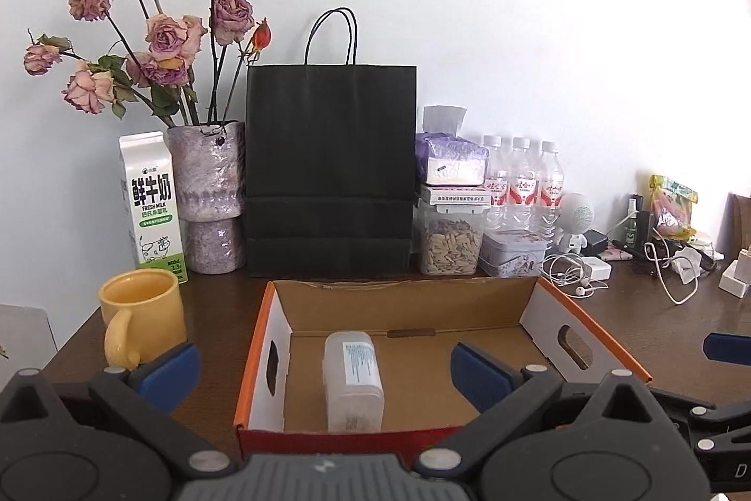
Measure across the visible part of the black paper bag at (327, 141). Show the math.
Actual span ≈ 24.6 cm
Edge pixels: (246, 141), (414, 143)
Span in pixels = √((414 - 246)² + (143 - 141)²) = 168 px
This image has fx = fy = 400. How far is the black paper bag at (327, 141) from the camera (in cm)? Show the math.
Depth = focal length · actual span / span in pixels = 400 · 24.6 / 168 = 58.6 cm
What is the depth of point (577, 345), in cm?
35.7
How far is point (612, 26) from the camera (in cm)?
57.4
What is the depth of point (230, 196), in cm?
58.7
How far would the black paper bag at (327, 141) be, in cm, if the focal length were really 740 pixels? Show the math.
Depth = focal length · actual span / span in pixels = 740 · 24.6 / 168 = 108.4 cm
